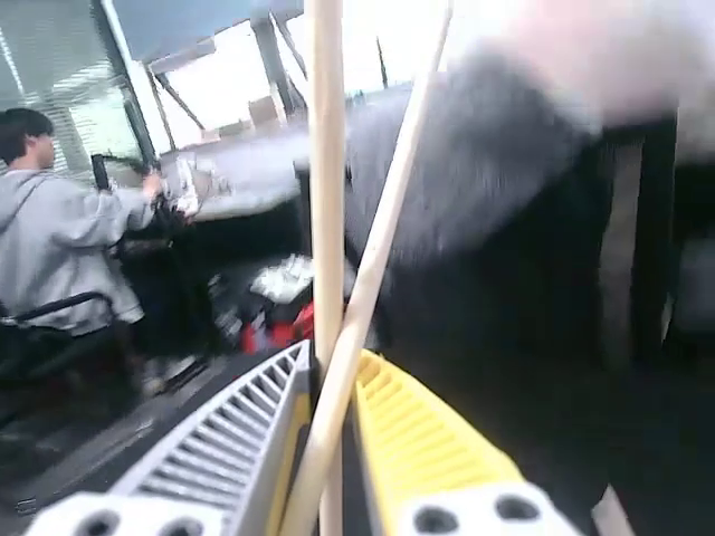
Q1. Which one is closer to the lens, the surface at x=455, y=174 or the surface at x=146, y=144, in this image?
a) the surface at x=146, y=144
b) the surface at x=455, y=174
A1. b) the surface at x=455, y=174

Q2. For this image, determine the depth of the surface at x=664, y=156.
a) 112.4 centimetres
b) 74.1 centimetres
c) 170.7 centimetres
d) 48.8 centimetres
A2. d) 48.8 centimetres

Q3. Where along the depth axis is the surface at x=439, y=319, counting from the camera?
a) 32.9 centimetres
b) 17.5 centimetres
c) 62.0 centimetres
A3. c) 62.0 centimetres

